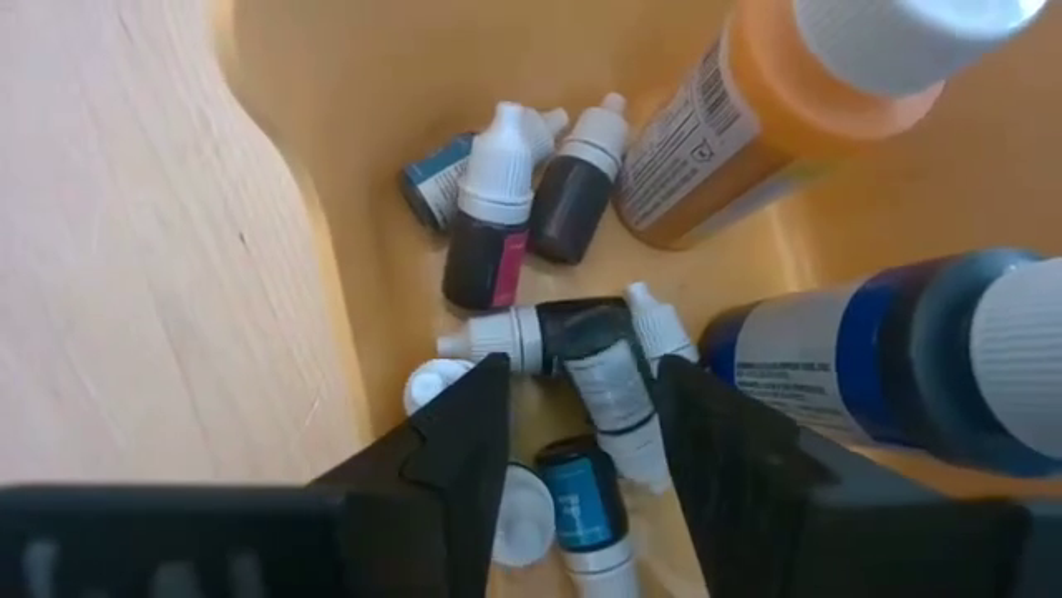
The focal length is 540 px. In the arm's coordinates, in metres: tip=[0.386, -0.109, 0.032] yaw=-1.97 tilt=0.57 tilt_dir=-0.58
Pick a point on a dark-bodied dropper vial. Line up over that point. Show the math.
Dark-bodied dropper vial: at (579, 339)
Where the gripper would land: (568, 390)
Gap right in the picture ≈ 0.002 m
Gap up in the picture ≈ 0.012 m
Picture right, in the arm's axes = (cos(yaw), sin(yaw)) = (cos(-1.97), sin(-1.97)) = (-0.389, -0.921)
Picture up, in the arm's axes = (-sin(yaw), cos(yaw)) = (0.921, -0.389)
Move = gap right × picture right + gap up × picture up = 0.002 × (-0.389, -0.921) + 0.012 × (0.921, -0.389) = (0.010, -0.007) m
Goal = tip + move = (0.386, -0.109) + (0.010, -0.007) = (0.396, -0.116) m
Distance to move = √(0.010² + (-0.007)²) = 0.012 m
Lined up before the move (within 0.02 m)? 0.012 < 0.02, so yes
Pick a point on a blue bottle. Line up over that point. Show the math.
Blue bottle: at (878, 374)
Where the gripper would land: (568, 390)
Gap right in the picture ≈ 0.044 m
Gap up in the picture ≈ 0.002 m
Picture right, in the arm's axes = (cos(yaw), sin(yaw)) = (cos(-1.97), sin(-1.97)) = (-0.389, -0.921)
Picture up, in the arm's axes = (-sin(yaw), cos(yaw)) = (0.921, -0.389)
Move = gap right × picture right + gap up × picture up = 0.044 × (-0.389, -0.921) + 0.002 × (0.921, -0.389) = (-0.015, -0.041) m
Goal = tip + move = (0.386, -0.109) + (-0.015, -0.041) = (0.371, -0.150) m
Distance to move = √((-0.015)² + (-0.041)²) = 0.044 m
Lined up before the move (within 0.02 m)? 0.044 ≥ 0.02, so no
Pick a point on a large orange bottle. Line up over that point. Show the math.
Large orange bottle: at (780, 115)
Where the gripper would land: (568, 390)
Gap right in the picture ≈ 0.026 m
Gap up in the picture ≈ 0.042 m
Picture right, in the arm's axes = (cos(yaw), sin(yaw)) = (cos(-1.97), sin(-1.97)) = (-0.389, -0.921)
Picture up, in the arm's axes = (-sin(yaw), cos(yaw)) = (0.921, -0.389)
Move = gap right × picture right + gap up × picture up = 0.026 × (-0.389, -0.921) + 0.042 × (0.921, -0.389) = (0.029, -0.040) m
Goal = tip + move = (0.386, -0.109) + (0.029, -0.040) = (0.415, -0.149) m
Distance to move = √(0.029² + (-0.040)²) = 0.049 m
Lined up before the move (within 0.02 m)? 0.049 ≥ 0.02, so no
